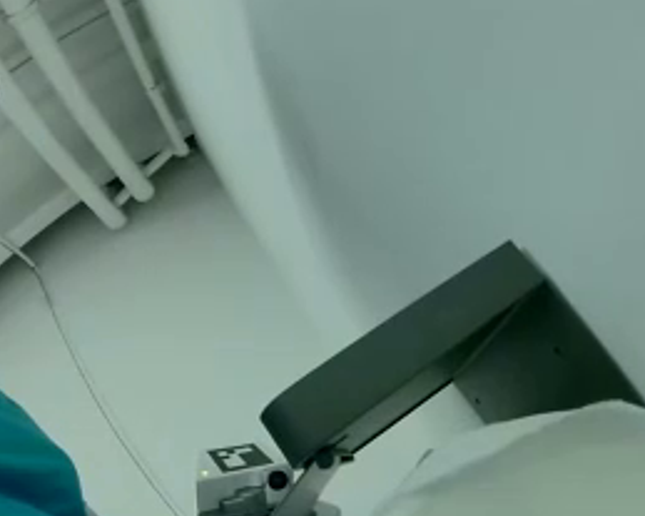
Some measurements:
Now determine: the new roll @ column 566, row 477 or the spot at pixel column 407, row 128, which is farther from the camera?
spot at pixel column 407, row 128
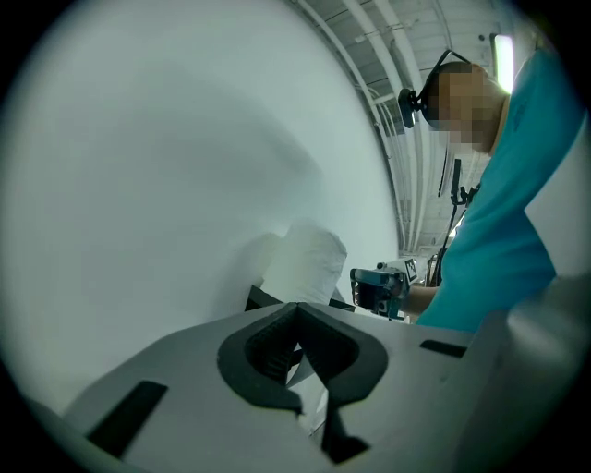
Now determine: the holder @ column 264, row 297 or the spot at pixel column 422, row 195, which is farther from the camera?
spot at pixel column 422, row 195
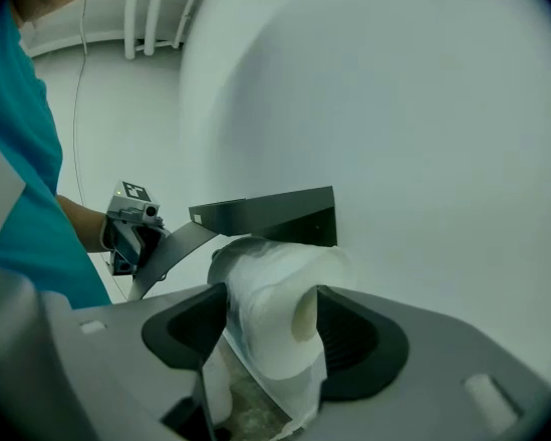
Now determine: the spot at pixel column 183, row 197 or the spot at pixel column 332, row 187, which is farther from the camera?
spot at pixel column 183, row 197
